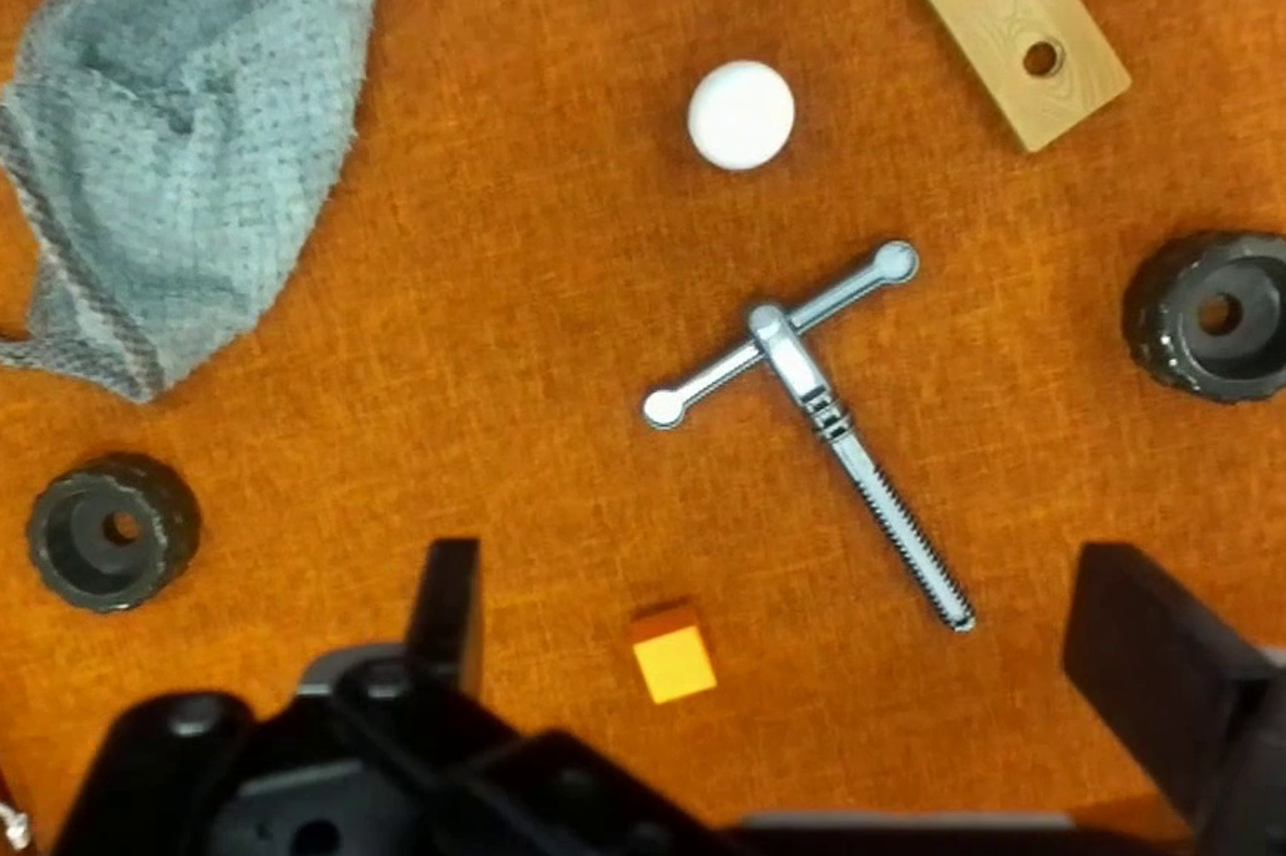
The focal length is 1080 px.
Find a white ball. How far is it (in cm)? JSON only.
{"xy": [741, 115], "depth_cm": 35.5}
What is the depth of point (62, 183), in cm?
38.0
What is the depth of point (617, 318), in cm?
40.3
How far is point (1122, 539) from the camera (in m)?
0.401
